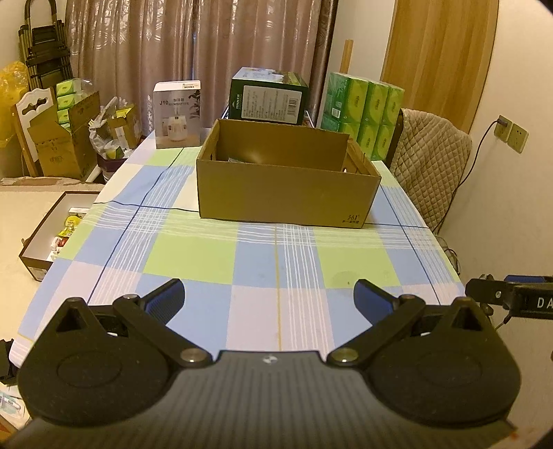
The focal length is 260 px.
From this vantage point, how far off is the spot at pixel x=412, y=20 (mm)? A rough figure will do.

I'd estimate 579 mm.

Please tell me the depth of the spot at pixel x=398, y=331 as seen from the camera. Measure in mm. A rough figure will do.

I'd say 68 mm.

So how far away from us is the spot at pixel x=318, y=271 in this picture (mm)? A rough figure will do.

420 mm or so.

Give me the direct distance from the spot at pixel x=365, y=227 to the spot at pixel x=286, y=340. Measure in mm. A rough figure will do.

Around 315 mm, point to point.

